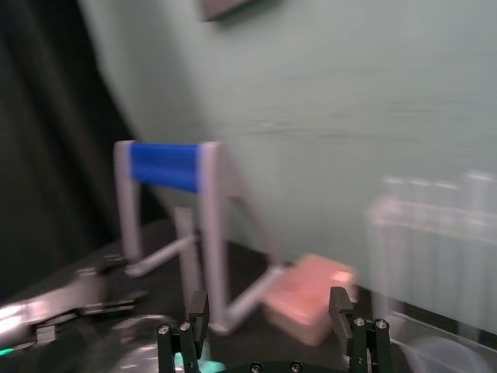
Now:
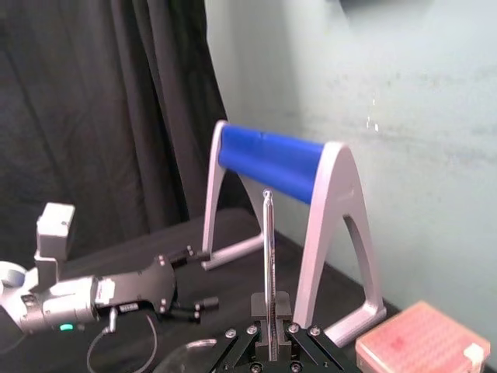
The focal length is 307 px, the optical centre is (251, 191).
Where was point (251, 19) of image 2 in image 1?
[141, 42]
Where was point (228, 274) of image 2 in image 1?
[158, 277]
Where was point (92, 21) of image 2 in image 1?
out of view
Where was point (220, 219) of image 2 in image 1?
[147, 231]
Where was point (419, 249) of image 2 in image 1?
[320, 218]
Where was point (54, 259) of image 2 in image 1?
out of view
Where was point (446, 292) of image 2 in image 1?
[347, 248]
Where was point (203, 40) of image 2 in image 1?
[96, 66]
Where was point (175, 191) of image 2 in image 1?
[97, 217]
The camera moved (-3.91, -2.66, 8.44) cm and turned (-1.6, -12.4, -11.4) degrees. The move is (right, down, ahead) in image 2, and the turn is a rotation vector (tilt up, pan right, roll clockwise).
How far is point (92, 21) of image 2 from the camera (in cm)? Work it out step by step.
Match in image 1: out of view, so can't triangulate
Depth ≈ 98.8 cm
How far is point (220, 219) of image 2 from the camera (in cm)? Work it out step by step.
Match in image 1: (147, 231)
Lens distortion: small
With the camera's turn undone = (147, 231) rotated by (1.6, 12.4, 11.4) degrees = (212, 207)
Parallax in y = 207 − 219 = -12 px
Pixels from centre = 207 − 191 = 16 px
Depth = (focal length × move down − pixels from centre × move ahead) / parallax = (307 × (-2.66) − 16 × 8.44) / (-12) = (-816.62 − 135.04) / (-12) = -951.66 / (-12) = 79.3 cm
